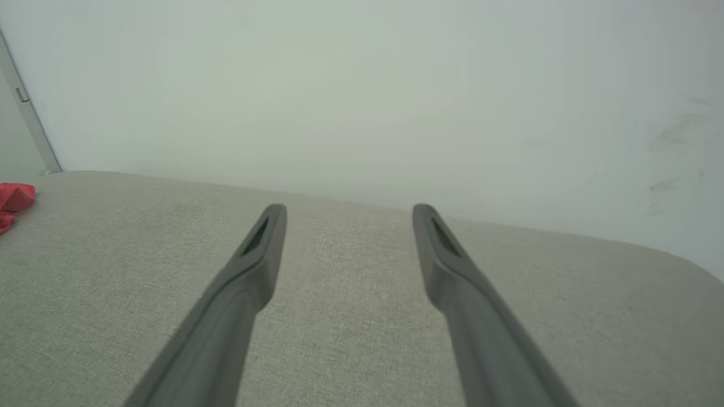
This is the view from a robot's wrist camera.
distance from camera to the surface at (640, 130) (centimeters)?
Maybe 51.3 centimeters.

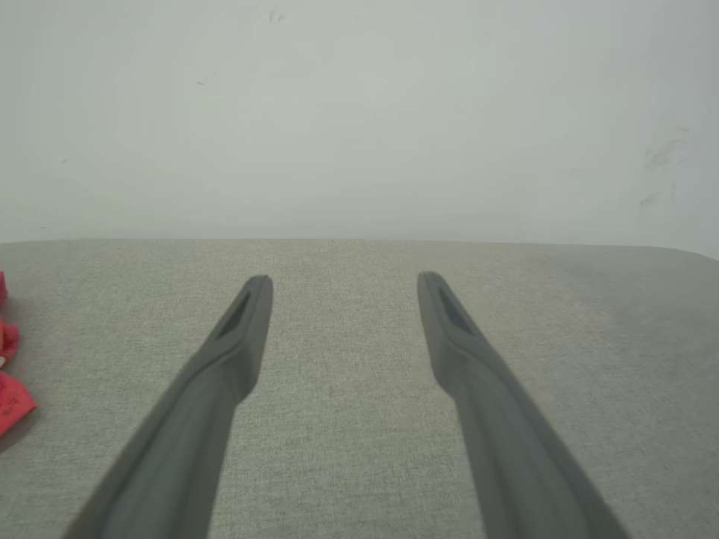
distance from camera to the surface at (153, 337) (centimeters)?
Maybe 28.1 centimeters.

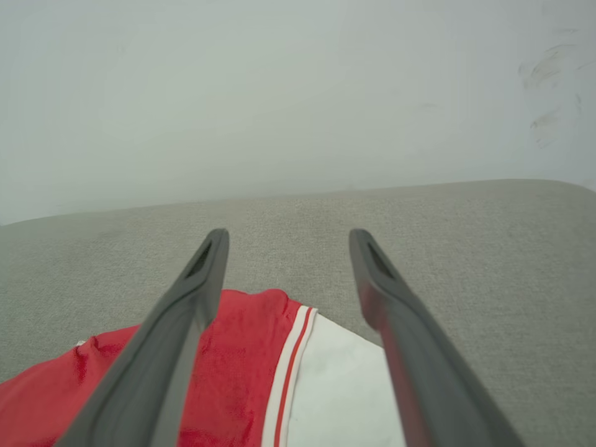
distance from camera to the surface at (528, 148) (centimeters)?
Maybe 57.8 centimeters.

